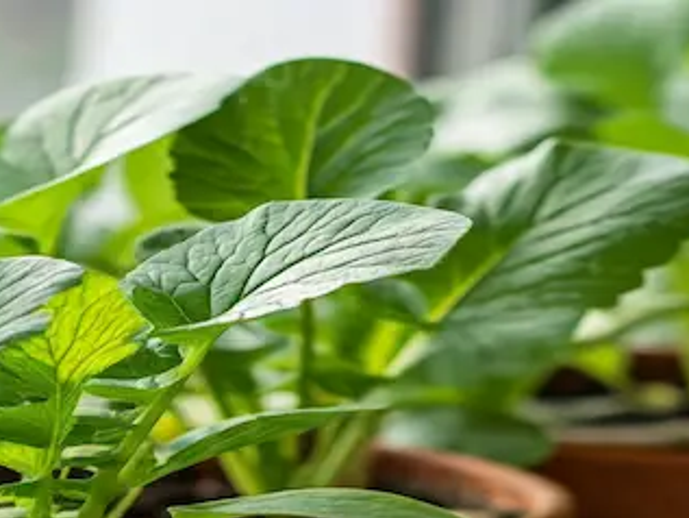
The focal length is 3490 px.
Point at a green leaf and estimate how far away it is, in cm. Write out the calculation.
Position in the image: (285, 262)
Endpoints: (133, 297), (464, 218)
Size in pixels = √((464 - 133)² + (297 - 218)²) = 340 px
True size ≈ 6.8 cm
Distance = focal length × true size / size in pixels = 3490 × 6.8 / 340 = 69.8 cm
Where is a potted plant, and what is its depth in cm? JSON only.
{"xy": [342, 373], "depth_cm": 85.3}
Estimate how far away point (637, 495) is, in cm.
93.6
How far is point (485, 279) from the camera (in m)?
0.85
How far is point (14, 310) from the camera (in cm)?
67.2
